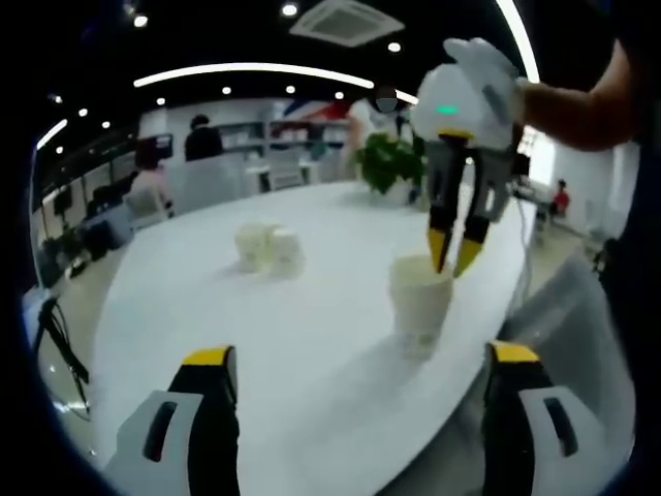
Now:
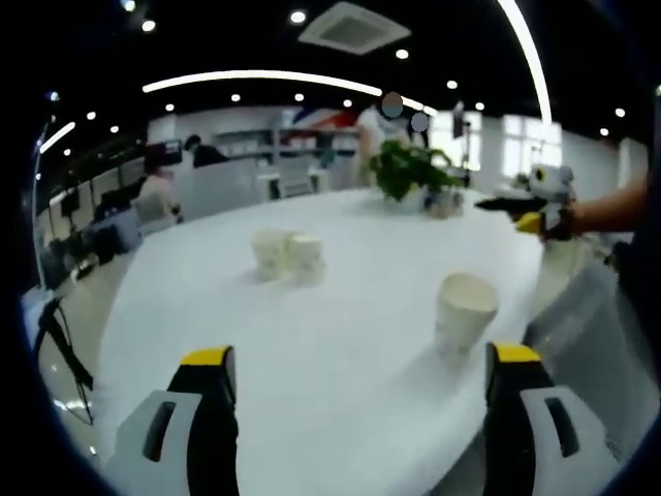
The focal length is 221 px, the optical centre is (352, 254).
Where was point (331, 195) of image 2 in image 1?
[318, 188]
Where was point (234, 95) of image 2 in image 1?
[225, 88]
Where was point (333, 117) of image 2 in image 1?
[324, 109]
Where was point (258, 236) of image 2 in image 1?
[241, 230]
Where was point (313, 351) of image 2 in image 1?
[288, 340]
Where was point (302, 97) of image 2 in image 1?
[293, 89]
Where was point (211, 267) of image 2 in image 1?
[198, 261]
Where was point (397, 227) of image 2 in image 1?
[380, 220]
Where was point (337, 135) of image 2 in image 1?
[328, 127]
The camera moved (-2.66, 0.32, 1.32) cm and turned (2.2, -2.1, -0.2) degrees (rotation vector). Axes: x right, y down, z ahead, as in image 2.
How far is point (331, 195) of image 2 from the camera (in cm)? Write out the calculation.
Match in image 1: (318, 188)
Lens distortion: small
Corrected for the turn = (318, 188) rotated by (-2.2, 2.1, 0.2) degrees = (327, 197)
Parallax in x = 327 - 331 = -4 px, too small to triangulate
Depth ≈ 124.1 cm
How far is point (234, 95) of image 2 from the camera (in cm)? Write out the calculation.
Match in image 1: (225, 88)
Lens distortion: too large to triangulate
Depth ≈ 350.4 cm
